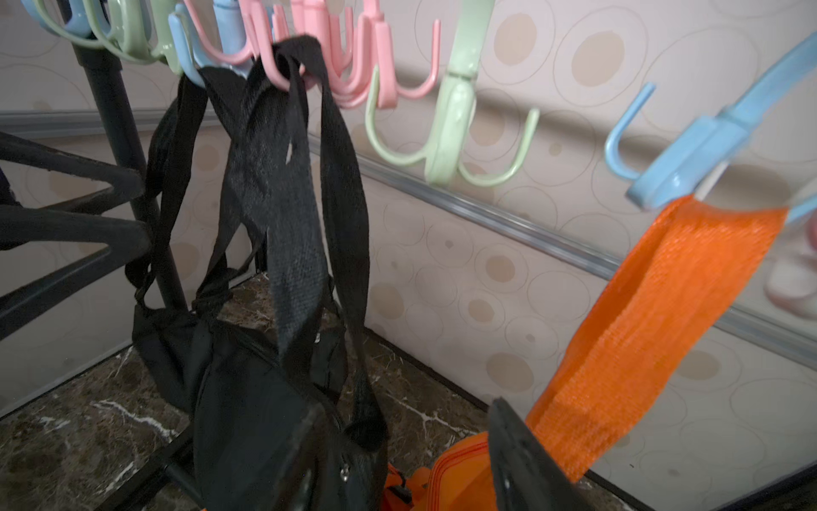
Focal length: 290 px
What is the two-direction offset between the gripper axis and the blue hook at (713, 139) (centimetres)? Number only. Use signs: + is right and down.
11.1, -7.6

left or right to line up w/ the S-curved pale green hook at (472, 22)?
right

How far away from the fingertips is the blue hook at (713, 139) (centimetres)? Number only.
14.3

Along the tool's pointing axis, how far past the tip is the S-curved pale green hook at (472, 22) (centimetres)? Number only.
8.3

